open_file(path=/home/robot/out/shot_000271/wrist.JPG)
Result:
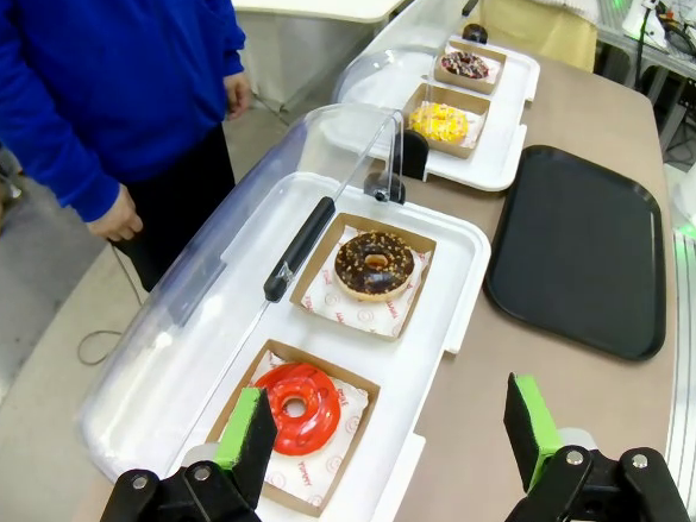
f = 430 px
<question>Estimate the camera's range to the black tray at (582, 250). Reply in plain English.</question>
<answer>Its depth is about 21.5 inches.</answer>
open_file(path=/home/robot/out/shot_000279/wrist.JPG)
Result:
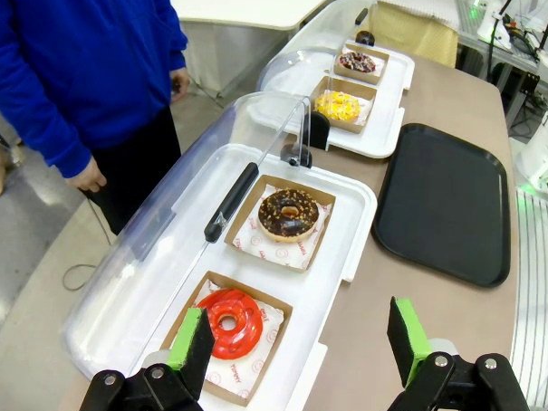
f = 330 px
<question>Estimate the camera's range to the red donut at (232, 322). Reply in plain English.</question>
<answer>About 16.1 inches from the camera.</answer>
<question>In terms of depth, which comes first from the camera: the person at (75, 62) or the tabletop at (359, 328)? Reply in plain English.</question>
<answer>I'd say the tabletop.</answer>
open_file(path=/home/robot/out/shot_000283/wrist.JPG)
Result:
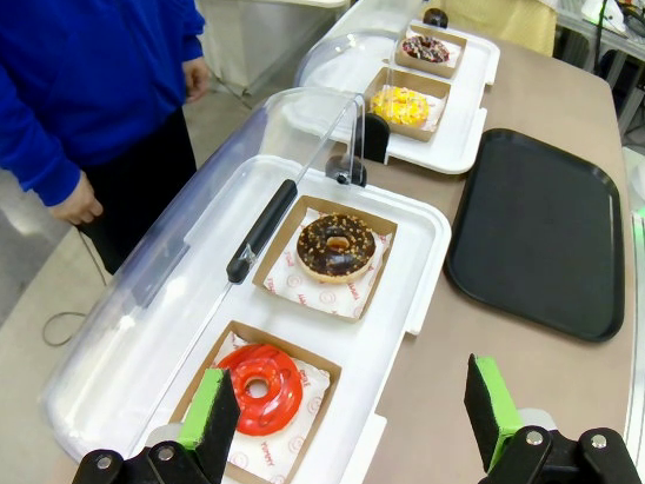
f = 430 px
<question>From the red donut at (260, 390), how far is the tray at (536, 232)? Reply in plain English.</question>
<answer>About 16.8 inches, straight-line.</answer>
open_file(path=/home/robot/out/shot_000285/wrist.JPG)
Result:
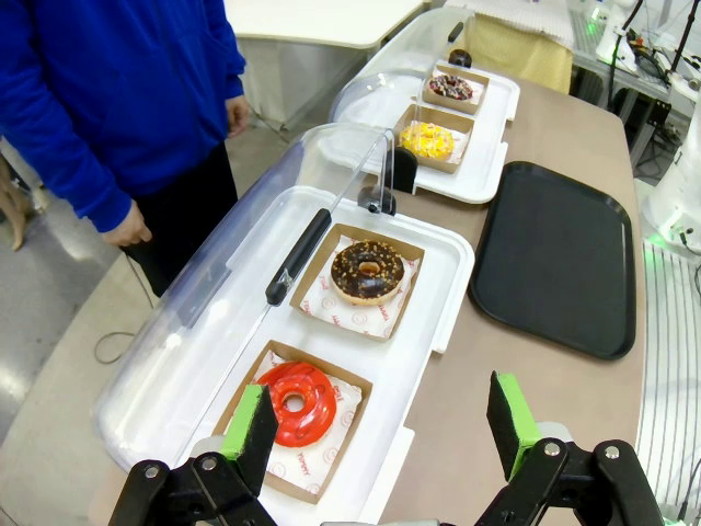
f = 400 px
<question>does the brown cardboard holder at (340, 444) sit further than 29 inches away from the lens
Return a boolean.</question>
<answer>False</answer>
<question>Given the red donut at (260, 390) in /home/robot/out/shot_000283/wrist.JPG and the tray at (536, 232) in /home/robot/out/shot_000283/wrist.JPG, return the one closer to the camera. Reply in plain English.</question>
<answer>It looks like the red donut is nearer.</answer>
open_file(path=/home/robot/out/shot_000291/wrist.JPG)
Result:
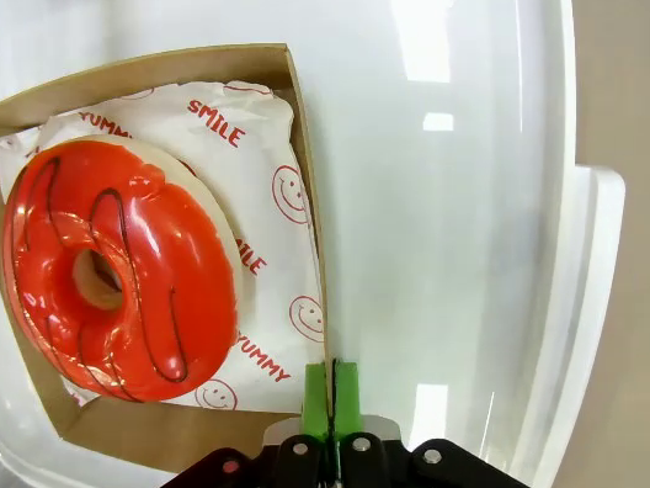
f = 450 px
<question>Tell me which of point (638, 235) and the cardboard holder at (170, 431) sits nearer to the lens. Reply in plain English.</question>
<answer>Point (638, 235), it seems.</answer>
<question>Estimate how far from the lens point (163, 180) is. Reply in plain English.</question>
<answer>Close to 4.5 inches.</answer>
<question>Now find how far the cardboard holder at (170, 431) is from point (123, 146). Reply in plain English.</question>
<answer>4.5 inches</answer>
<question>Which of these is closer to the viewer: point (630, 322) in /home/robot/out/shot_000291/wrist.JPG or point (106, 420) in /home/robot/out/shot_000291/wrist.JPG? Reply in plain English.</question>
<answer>The closer one is point (630, 322) in /home/robot/out/shot_000291/wrist.JPG.</answer>
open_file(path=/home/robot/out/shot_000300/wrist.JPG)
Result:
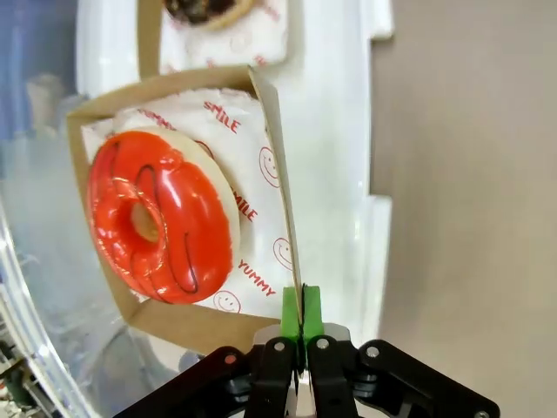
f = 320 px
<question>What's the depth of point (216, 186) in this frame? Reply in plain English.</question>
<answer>Roughly 4.9 inches from the viewpoint.</answer>
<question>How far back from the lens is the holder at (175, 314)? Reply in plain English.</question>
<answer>About 7.1 inches.</answer>
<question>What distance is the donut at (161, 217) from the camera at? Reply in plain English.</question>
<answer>Close to 4.9 inches.</answer>
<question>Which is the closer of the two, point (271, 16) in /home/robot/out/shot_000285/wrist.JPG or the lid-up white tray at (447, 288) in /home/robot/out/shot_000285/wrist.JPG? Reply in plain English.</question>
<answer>The lid-up white tray at (447, 288) in /home/robot/out/shot_000285/wrist.JPG is nearer.</answer>
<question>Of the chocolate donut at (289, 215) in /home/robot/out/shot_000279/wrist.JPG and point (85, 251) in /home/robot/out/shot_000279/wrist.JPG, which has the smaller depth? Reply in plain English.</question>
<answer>That would be the chocolate donut at (289, 215) in /home/robot/out/shot_000279/wrist.JPG.</answer>
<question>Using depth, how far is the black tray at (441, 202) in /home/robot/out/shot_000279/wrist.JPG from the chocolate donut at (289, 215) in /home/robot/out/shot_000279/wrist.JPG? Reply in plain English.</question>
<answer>roughly 11.4 inches</answer>
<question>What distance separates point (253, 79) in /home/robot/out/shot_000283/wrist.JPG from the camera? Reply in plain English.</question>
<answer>Point (253, 79) in /home/robot/out/shot_000283/wrist.JPG sits about 74.7 inches away.</answer>
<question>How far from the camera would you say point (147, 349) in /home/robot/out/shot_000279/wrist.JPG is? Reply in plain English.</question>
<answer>Its depth is about 15.7 inches.</answer>
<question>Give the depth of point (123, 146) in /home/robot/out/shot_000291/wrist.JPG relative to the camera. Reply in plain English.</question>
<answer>Around 4.6 inches.</answer>
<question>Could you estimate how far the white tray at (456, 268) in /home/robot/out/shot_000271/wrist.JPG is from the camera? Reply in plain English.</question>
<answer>Estimated at 20.6 inches.</answer>
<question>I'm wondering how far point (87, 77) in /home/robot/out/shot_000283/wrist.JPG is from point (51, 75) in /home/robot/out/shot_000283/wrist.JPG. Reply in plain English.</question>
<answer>That's roughly 2.4 inches.</answer>
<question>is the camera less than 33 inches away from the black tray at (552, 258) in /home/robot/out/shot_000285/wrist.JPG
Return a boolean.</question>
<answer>True</answer>
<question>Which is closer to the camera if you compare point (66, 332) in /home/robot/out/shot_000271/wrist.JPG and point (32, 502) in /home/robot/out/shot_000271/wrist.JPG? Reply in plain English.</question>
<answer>That's point (32, 502) in /home/robot/out/shot_000271/wrist.JPG.</answer>
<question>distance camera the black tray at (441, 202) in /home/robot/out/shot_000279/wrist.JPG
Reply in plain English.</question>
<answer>It's about 21.7 inches away.</answer>
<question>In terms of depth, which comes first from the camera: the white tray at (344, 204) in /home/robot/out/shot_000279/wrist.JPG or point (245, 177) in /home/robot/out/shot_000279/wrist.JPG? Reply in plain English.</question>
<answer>Point (245, 177) in /home/robot/out/shot_000279/wrist.JPG sits closer.</answer>
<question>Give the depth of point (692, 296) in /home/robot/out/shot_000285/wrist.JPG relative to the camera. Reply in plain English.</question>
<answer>About 25.0 inches.</answer>
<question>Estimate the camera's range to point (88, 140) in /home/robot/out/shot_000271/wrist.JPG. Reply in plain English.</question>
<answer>Point (88, 140) in /home/robot/out/shot_000271/wrist.JPG sits about 23.8 inches away.</answer>
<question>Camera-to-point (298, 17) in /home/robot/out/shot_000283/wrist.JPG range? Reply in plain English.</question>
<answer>I'd estimate 74.4 inches.</answer>
